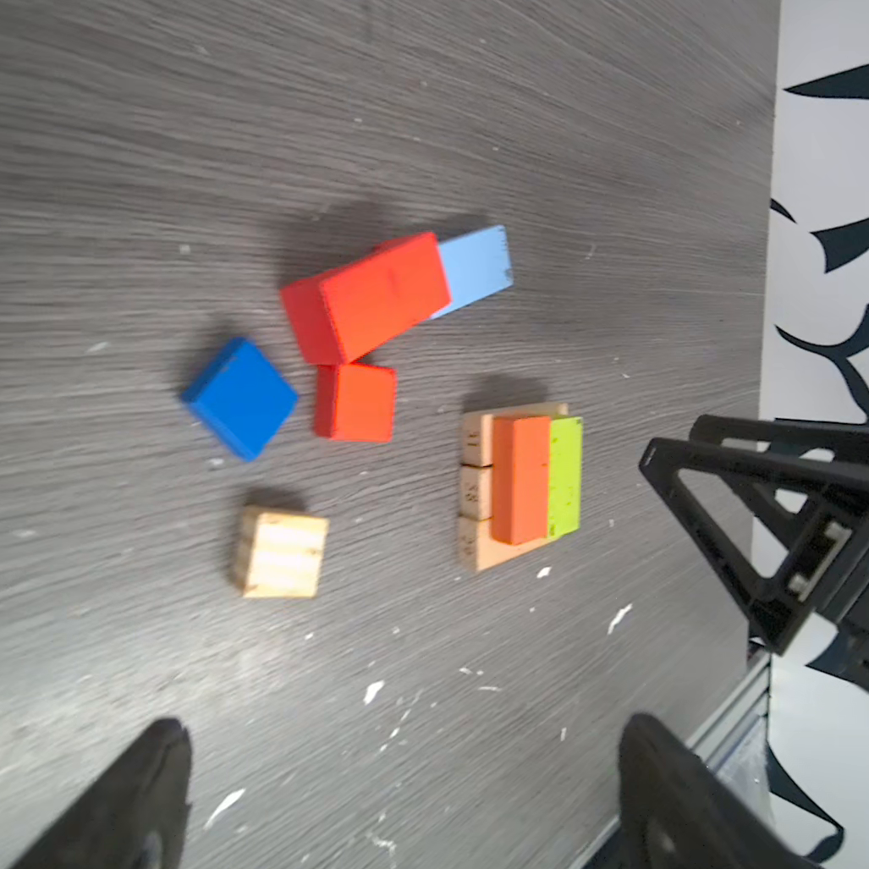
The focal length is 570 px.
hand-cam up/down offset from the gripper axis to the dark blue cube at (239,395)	9 mm up
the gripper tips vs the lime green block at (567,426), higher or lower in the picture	lower
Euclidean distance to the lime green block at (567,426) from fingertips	235 mm
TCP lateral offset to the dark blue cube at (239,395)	52 mm left
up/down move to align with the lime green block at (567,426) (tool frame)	49 mm down
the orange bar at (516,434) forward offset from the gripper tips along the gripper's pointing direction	184 mm
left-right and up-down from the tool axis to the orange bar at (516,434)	61 mm right and 39 mm down
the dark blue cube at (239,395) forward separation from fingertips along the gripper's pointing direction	119 mm
